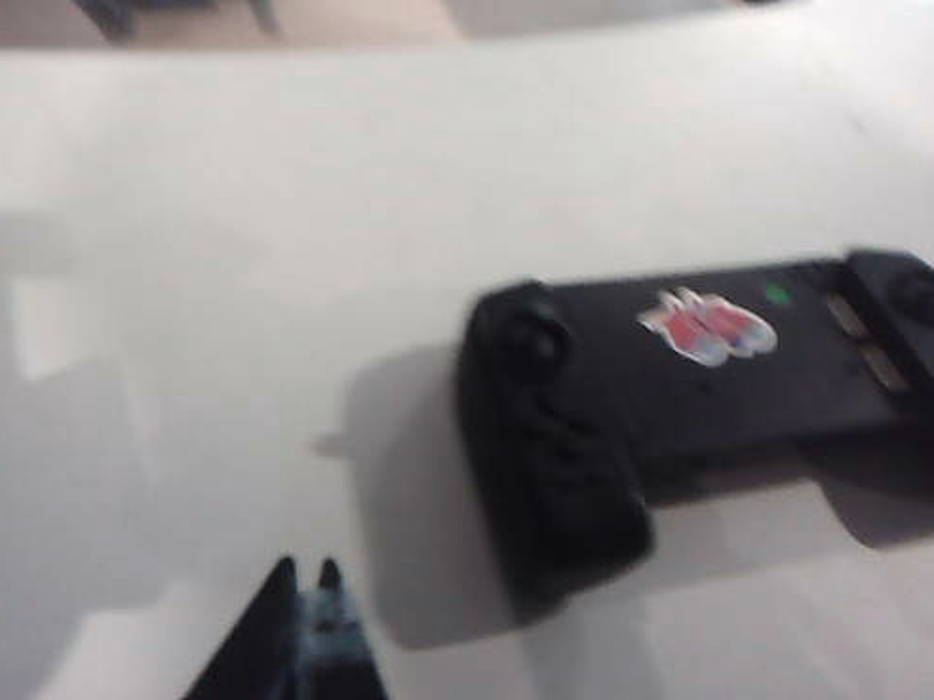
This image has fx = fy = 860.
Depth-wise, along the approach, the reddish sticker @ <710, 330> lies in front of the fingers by 21.5cm.
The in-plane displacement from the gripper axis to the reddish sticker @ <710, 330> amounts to 13.3cm right and 11.2cm down.
